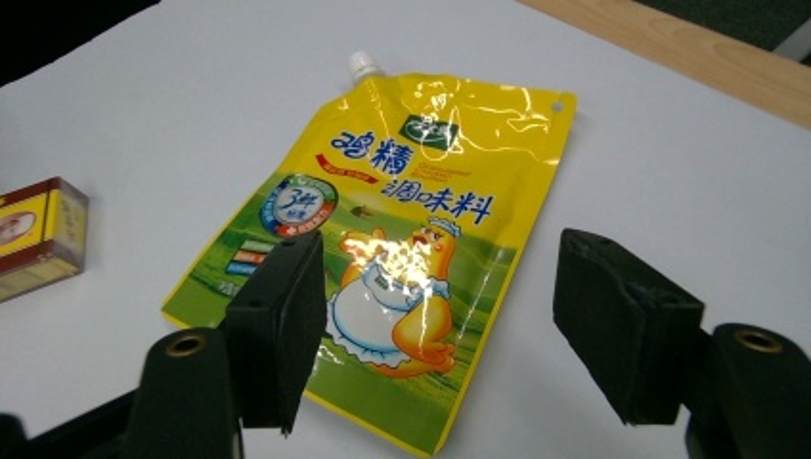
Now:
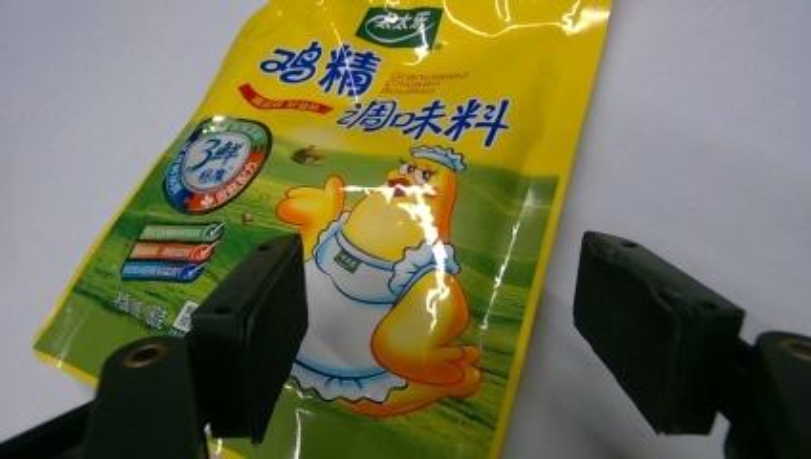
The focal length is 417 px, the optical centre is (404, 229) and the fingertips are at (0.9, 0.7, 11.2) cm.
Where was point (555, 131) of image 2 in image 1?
[519, 220]
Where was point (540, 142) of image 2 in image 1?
[509, 226]
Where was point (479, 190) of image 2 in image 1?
[467, 250]
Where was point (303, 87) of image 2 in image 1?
[359, 162]
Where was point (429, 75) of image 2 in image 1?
[444, 169]
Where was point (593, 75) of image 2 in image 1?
[547, 189]
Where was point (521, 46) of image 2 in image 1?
[506, 162]
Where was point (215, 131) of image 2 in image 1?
[297, 183]
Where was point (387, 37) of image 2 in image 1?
[419, 137]
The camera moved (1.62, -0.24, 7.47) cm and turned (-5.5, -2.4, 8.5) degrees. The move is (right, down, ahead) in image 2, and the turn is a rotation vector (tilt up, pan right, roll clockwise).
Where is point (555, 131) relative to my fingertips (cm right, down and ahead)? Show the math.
In image 1: (519, 220)
Lens distortion: small
Corrected for the turn = (519, 220) rotated by (5.5, 2.4, -8.5) degrees = (533, 161)
Disparity in y = 161 - 131 = 30 px
Pixels from centre = 161 - 229 = -68 px
Depth = (focal length × move down - pixels from centre × move ahead) / disparity = (417 × (-0.24) - (-68) × 7.47) / 30 = (-100.08 - (-507.96)) / 30 = 407.88 / 30 = 13.6 cm
Right of the camera = (x - centre x) × depth / focal length = (555 - 404) × 13.6 / 417 = 4.9 cm
Down from the camera = (y - centre y) × depth / focal length = (131 - 229) × 13.6 / 417 = -3.2 cm
Offset = (right, down, depth) - fingertips = (4.9, -3.2, 13.6) - (0.9, 0.7, 11.2) = (4.0, -3.9, 2.4) cm
Between the fingers? no
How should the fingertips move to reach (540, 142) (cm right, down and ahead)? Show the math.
In image 1: (509, 226)
Lens distortion: small
Corrected for the turn = (509, 226) rotated by (5.5, 2.4, -8.5) degrees = (524, 169)
Disparity in y = 169 - 142 = 27 px
Pixels from centre = 169 - 229 = -60 px
Depth = (focal length × move down - pixels from centre × move ahead) / disparity = (417 × (-0.24) - (-60) × 7.47) / 27 = (-100.08 - (-448.2)) / 27 = 348.12 / 27 = 12.9 cm
Right of the camera = (x - centre x) × depth / focal length = (540 - 404) × 12.9 / 417 = 4.2 cm
Down from the camera = (y - centre y) × depth / focal length = (142 - 229) × 12.9 / 417 = -2.7 cm
Offset = (right, down, depth) - fingertips = (4.2, -2.7, 12.9) - (0.9, 0.7, 11.2) = (3.3, -3.4, 1.7) cm
Between the fingers? no
